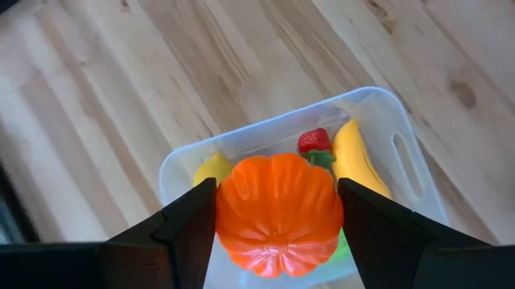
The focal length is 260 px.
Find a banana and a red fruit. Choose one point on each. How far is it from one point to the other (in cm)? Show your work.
Banana: at (352, 167), depth ~ 23.2 cm
Red fruit: at (314, 140), depth ~ 24.3 cm
Difference across the image ~ 4.1 cm
Depth difference = 24.3 - 23.2 = 1.1 cm
Total distance = sqrt(difference across the image**2 + depth difference**2) = sqrt(4.1**2 + 1.1**2) = 4.2 cm
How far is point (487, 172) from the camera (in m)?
0.253
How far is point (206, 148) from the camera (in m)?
0.270
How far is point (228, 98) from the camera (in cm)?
27.9
